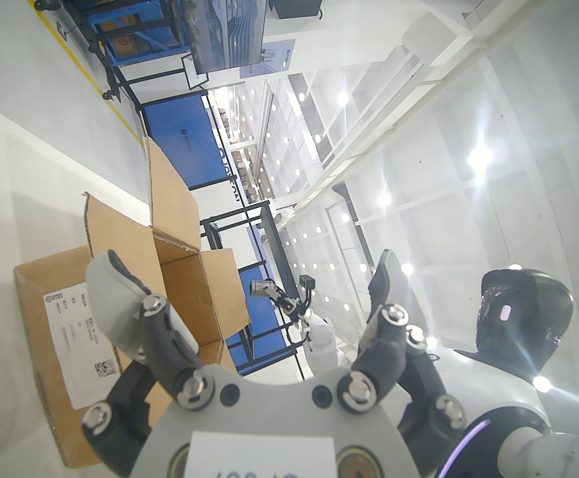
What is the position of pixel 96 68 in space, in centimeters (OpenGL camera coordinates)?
(-190.3, 184.2, -207.8)

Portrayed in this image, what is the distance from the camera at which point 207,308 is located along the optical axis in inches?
20.44

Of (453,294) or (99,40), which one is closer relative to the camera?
(99,40)

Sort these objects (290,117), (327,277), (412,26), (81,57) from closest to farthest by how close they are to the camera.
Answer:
1. (81,57)
2. (412,26)
3. (290,117)
4. (327,277)

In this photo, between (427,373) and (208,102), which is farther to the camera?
(208,102)

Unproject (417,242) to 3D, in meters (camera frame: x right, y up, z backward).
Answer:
(3.302, 0.013, -4.998)

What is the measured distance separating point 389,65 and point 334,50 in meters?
1.45

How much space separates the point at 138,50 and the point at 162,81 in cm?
51.6

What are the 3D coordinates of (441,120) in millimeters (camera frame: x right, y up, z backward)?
(3216, 2387, -4024)

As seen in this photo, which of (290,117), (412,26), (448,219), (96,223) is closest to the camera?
(96,223)

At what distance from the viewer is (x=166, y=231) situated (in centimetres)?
29.0

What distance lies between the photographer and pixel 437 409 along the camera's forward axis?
0.06 meters

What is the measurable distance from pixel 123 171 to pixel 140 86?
1664 millimetres

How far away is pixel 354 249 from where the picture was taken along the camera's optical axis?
6.43 metres

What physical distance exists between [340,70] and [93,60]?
450.4 centimetres

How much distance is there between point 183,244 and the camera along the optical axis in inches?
15.36

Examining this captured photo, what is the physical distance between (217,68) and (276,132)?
415.9cm

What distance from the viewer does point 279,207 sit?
6609mm

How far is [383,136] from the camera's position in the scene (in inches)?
197.16

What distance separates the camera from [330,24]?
280.8cm

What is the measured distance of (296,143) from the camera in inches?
239.22

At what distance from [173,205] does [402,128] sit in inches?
225.42

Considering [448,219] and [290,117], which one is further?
[290,117]
